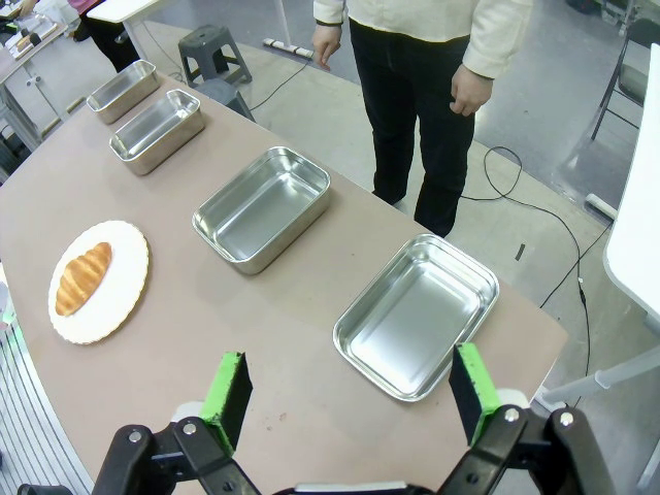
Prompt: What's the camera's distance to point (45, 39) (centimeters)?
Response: That's 166.8 centimeters.

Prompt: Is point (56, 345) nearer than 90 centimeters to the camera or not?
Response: yes

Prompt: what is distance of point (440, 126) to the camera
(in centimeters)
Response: Roughly 91.8 centimeters.

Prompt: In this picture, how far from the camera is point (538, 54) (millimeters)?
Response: The depth is 2121 millimeters.

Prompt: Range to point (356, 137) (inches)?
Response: Approximately 73.6 inches.

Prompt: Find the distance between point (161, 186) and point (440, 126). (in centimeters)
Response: My estimate is 70.1 centimeters.

